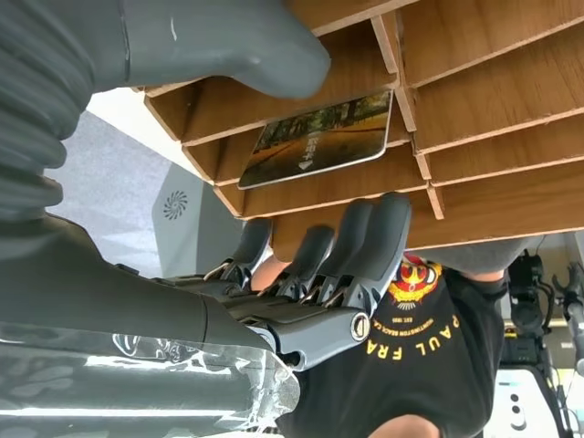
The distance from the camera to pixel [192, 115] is 17.9 centimeters.
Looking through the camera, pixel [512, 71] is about 13.5 centimeters away.
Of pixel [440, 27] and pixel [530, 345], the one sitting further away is pixel [530, 345].
